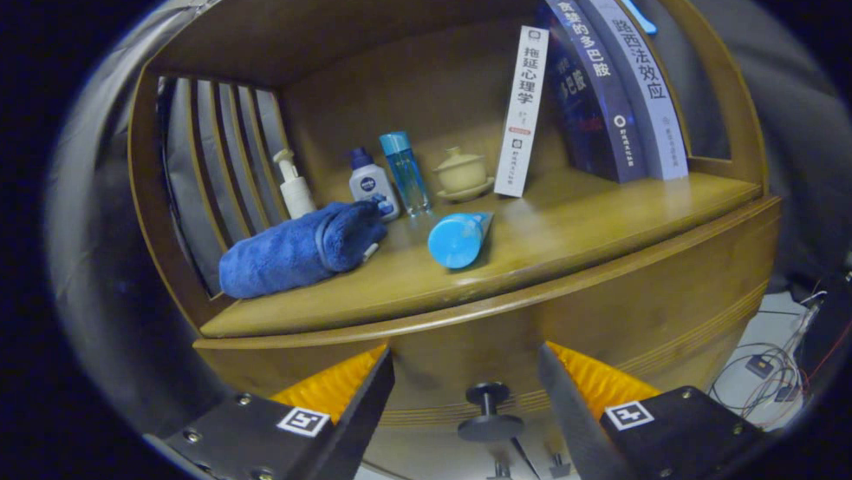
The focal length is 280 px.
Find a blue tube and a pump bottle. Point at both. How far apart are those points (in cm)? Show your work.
Blue tube: at (458, 237), depth ≈ 16.1 cm
Pump bottle: at (294, 186), depth ≈ 37.2 cm
Difference in the image plane ≈ 27.8 cm
Depth difference = 37.2 - 16.1 = 21.1 cm
Distance = √(difference in the image plane² + depth difference²) = √(27.8² + 21.1²) = 34.9 cm
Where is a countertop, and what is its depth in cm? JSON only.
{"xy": [599, 222], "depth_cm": 17.2}
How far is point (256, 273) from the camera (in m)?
0.206
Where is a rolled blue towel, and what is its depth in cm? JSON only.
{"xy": [299, 250], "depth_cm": 20.6}
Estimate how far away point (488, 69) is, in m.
0.403
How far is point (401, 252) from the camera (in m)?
0.239
